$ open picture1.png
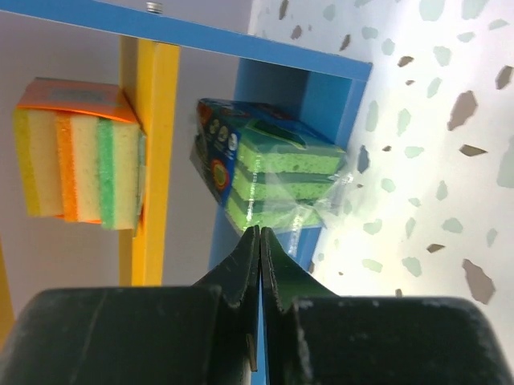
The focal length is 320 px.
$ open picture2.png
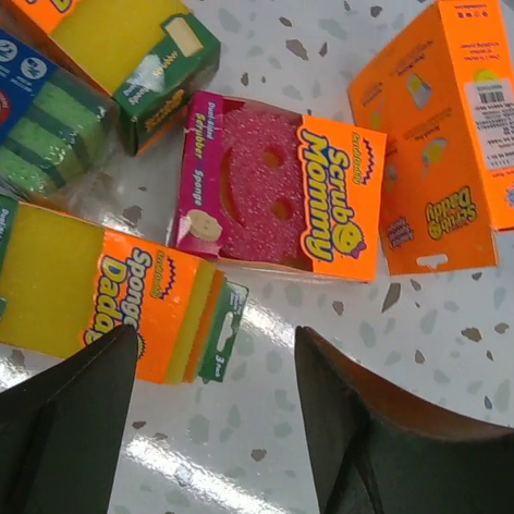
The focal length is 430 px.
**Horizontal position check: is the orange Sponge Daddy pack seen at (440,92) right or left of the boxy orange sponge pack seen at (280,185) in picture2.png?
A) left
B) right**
B

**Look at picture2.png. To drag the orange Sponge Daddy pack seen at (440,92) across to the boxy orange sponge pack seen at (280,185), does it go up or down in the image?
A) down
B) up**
A

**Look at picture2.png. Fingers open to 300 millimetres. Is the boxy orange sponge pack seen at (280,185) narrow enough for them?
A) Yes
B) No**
A

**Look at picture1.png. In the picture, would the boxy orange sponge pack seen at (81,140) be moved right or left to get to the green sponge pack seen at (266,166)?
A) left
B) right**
B

